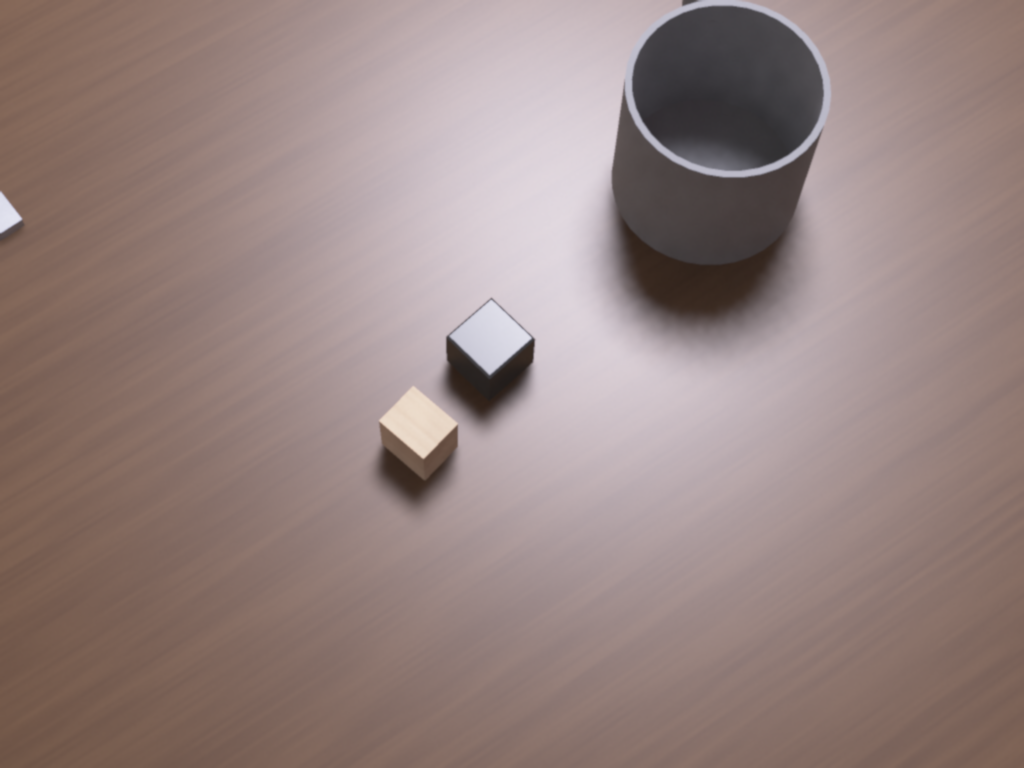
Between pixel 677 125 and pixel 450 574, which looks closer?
pixel 450 574

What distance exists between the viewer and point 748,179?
791 mm

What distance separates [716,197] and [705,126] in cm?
9.3

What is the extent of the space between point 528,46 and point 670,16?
108 mm

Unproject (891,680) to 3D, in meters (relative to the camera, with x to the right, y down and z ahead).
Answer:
(0.160, 0.125, 0.791)

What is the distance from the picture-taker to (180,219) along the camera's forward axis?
2.847ft

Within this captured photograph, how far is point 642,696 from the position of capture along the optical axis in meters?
0.786

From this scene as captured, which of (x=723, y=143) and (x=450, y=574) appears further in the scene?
(x=723, y=143)

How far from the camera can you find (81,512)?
0.812 meters

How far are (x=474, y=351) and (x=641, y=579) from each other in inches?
4.80

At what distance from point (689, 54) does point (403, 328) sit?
0.180m

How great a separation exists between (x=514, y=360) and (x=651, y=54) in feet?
0.491

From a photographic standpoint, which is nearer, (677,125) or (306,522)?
(306,522)

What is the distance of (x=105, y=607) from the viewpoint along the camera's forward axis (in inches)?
31.33

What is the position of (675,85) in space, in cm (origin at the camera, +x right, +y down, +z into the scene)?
(7.6, -13.9, 87.6)

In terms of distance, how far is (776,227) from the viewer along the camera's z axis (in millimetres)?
854

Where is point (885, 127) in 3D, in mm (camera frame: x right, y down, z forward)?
(178, -122, 895)

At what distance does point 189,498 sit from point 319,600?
74mm

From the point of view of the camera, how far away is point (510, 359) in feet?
2.673

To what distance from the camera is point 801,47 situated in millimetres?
820

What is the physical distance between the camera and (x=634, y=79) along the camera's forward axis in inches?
32.68
